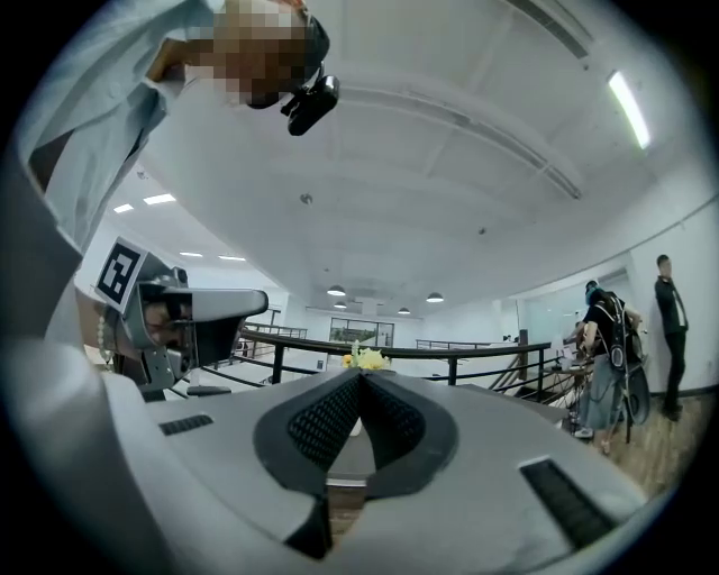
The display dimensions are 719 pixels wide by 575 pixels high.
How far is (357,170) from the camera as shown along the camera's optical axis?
2445 millimetres

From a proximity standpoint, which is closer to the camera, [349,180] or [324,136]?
[324,136]

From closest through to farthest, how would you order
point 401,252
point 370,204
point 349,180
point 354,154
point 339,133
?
point 339,133 → point 354,154 → point 349,180 → point 370,204 → point 401,252

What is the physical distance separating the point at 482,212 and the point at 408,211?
5.147ft

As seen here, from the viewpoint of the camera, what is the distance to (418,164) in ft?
7.301

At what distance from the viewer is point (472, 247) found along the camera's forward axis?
409.0 cm

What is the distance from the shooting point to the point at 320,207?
330.6 cm

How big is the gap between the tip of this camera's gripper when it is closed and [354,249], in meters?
4.860

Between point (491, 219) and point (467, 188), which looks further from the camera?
point (491, 219)

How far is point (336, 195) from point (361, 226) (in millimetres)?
1027

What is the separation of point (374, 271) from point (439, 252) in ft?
7.651

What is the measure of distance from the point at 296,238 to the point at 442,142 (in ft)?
13.023

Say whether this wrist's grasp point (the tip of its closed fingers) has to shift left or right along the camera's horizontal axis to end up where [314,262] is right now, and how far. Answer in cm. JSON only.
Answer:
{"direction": "left", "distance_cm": 158.6}

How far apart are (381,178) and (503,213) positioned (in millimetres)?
2673

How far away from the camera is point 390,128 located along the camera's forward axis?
173.8 centimetres

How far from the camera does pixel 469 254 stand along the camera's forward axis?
4.407m

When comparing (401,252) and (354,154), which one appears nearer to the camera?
(354,154)

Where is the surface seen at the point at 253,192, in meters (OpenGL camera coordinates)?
(-2.002, 1.688, -2.599)

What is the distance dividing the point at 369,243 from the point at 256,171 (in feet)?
10.092

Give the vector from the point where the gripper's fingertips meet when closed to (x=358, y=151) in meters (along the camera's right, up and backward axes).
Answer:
(-0.030, 2.007, -2.010)

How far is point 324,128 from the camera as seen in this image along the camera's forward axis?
1.773 m

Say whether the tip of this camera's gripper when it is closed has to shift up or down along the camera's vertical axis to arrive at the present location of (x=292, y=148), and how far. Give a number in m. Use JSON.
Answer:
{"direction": "up", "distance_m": 2.081}

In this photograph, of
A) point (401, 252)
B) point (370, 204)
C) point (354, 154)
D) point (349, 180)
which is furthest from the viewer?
point (401, 252)

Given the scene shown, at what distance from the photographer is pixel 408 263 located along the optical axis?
5.293 meters

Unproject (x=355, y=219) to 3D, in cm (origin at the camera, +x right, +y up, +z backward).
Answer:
(-13.2, 143.9, -365.5)

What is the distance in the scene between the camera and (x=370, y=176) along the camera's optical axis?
2.562 metres

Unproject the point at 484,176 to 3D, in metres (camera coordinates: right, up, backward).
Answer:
(2.021, 1.752, -2.132)
